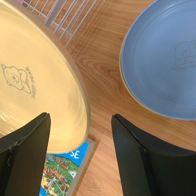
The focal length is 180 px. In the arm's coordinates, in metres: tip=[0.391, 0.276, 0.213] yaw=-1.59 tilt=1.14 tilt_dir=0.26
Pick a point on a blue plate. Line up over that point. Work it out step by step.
Blue plate: pixel (190, 57)
Where the gripper would land: (82, 117)
Gap right in the picture ≈ 0.094 m
Gap up in the picture ≈ 0.100 m
Picture right, in the arm's axes = (cos(yaw), sin(yaw)) = (cos(-1.59), sin(-1.59)) = (-0.019, -1.000)
Picture up, in the arm's axes = (-sin(yaw), cos(yaw)) = (1.000, -0.019)
Move = gap right × picture right + gap up × picture up = 0.094 × (-0.019, -1.000) + 0.100 × (1.000, -0.019) = (0.098, -0.096) m
Target = tip + move = (0.391, 0.276) + (0.098, -0.096) = (0.489, 0.180) m
Distance to move = √(0.098² + (-0.096)²) = 0.137 m
Lined up to begin with (within 0.02 m)? 0.137 ≥ 0.02, so no
